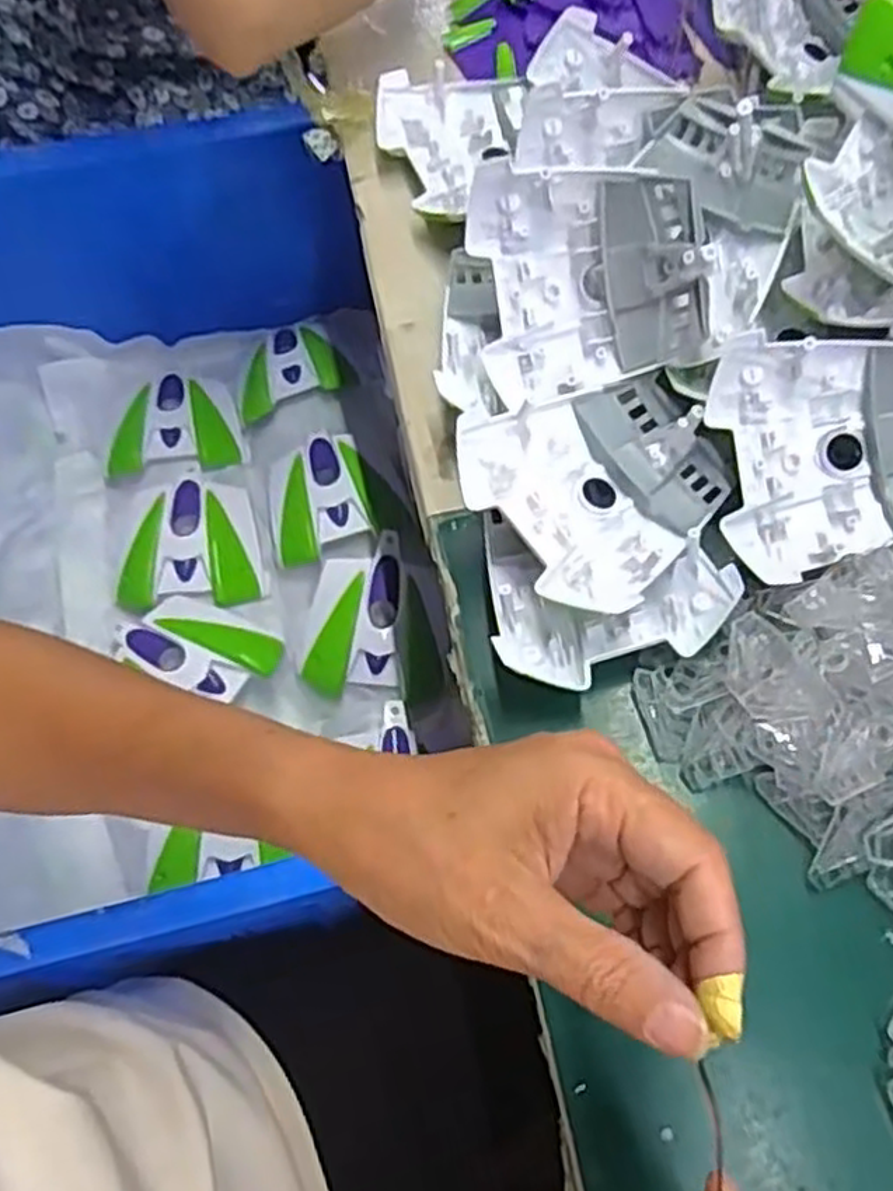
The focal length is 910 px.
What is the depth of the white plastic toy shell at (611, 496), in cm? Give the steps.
Edges: (463, 424), (619, 614)
Real size ≈ 10.5 cm
Size in the image = √((619 − 463)² + (614 − 424)²) = 246 px
Depth = focal length × real size / size in the image = 910 × 10.5 / 246 = 38.8 cm
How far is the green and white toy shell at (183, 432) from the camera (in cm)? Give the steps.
Edges: (106, 453), (245, 453)
Real size ≈ 10.2 cm
Size in the image = 245 − 106 = 139 px
Depth = focal length × real size / size in the image = 910 × 10.2 / 139 = 66.8 cm
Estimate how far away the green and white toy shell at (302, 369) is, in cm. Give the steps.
Edges: (240, 412), (348, 368)
Real size ≈ 8.8 cm
Size in the image = √((348 − 240)² + (412 − 368)²) = 117 px
Depth = focal length × real size / size in the image = 910 × 8.8 / 117 = 68.4 cm
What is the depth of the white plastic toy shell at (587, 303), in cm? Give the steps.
Edges: (464, 241), (705, 241)
Real size ≈ 10.7 cm
Size in the image = 705 − 464 = 241 px
Depth = focal length × real size / size in the image = 910 × 10.7 / 241 = 40.4 cm
